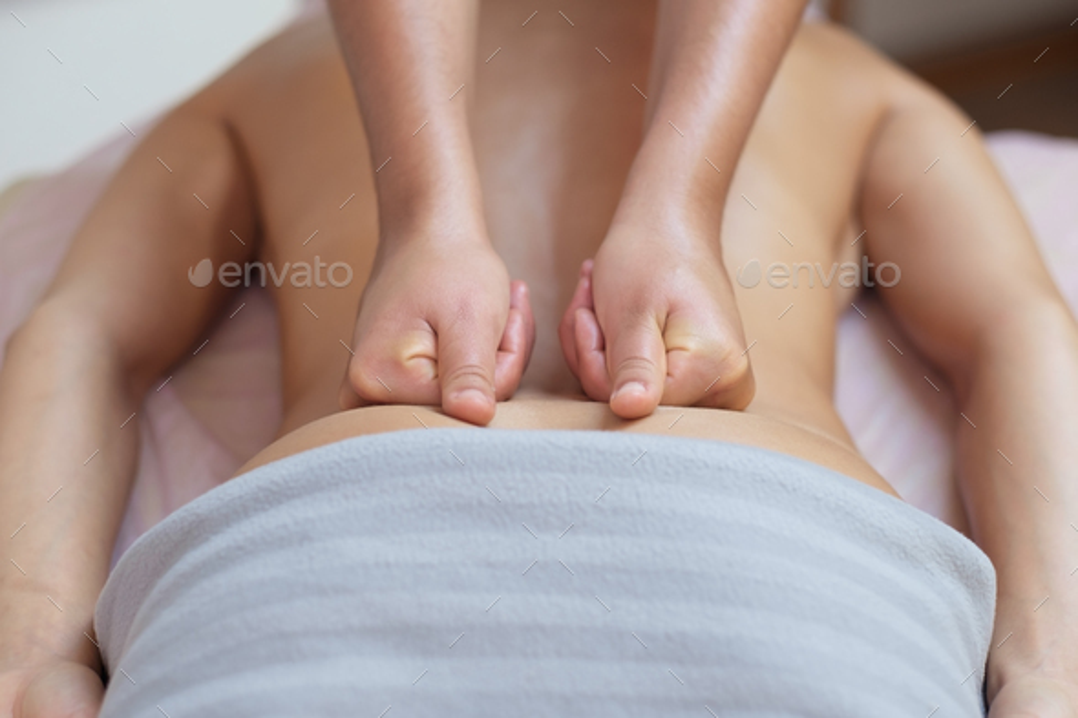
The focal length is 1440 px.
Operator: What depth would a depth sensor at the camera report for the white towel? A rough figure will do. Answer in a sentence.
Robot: Measured from the camera, the white towel is 682 millimetres away.
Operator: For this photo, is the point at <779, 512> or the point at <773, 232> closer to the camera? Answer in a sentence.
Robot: Looking at the point at <779, 512> and the point at <773, 232>, the camera sits closer to the point at <779, 512>.
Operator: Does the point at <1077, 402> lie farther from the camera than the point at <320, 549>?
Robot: Yep.
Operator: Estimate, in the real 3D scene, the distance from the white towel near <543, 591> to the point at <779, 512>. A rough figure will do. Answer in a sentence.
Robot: The white towel near <543, 591> and the point at <779, 512> sit about 120 millimetres from each other.
